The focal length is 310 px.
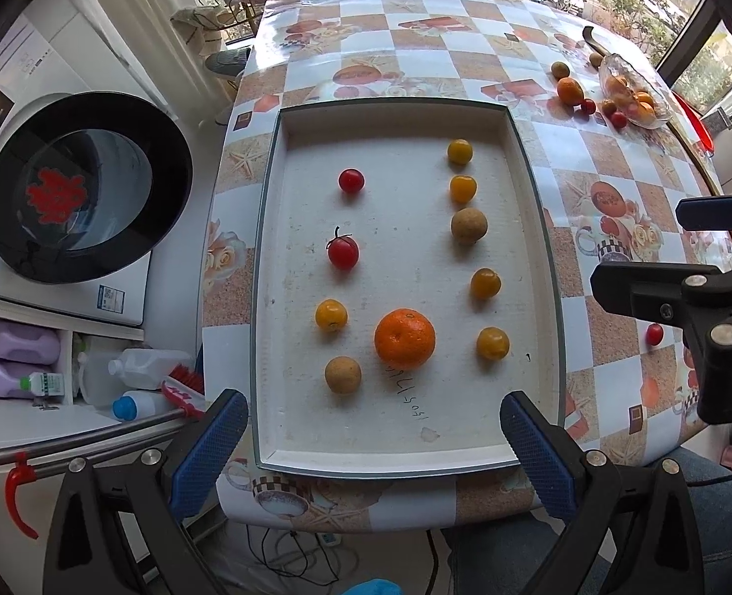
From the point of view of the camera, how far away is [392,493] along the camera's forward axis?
192mm

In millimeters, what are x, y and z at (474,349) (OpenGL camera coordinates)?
(78, -37, -208)

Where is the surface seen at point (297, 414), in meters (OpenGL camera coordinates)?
(-0.050, -0.085, -0.209)

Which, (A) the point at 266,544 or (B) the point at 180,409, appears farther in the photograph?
(A) the point at 266,544

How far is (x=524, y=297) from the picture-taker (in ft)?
0.701

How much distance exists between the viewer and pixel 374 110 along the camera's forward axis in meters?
0.237

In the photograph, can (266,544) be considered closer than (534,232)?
No

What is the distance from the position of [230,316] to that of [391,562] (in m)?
0.871

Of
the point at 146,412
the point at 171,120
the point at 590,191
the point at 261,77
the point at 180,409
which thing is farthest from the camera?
the point at 146,412

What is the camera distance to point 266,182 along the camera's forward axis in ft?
0.706

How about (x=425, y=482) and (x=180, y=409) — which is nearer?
(x=425, y=482)

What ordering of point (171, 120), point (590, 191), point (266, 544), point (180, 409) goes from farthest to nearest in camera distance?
point (266, 544)
point (180, 409)
point (171, 120)
point (590, 191)

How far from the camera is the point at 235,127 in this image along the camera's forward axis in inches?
10.75

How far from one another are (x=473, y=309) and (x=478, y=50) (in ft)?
1.118

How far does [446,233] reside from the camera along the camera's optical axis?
22.7cm

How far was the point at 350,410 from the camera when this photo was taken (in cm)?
20.6

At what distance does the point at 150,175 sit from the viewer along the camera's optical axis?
1.516 feet

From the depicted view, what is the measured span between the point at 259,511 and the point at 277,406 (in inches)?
3.90

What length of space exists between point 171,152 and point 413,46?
44.6cm

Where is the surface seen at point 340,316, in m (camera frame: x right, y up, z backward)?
(-0.017, -0.012, -0.205)

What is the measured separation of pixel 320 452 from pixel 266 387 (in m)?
0.062

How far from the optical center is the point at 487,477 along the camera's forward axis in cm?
18.8

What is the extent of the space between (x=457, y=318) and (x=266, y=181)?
17.7 centimetres
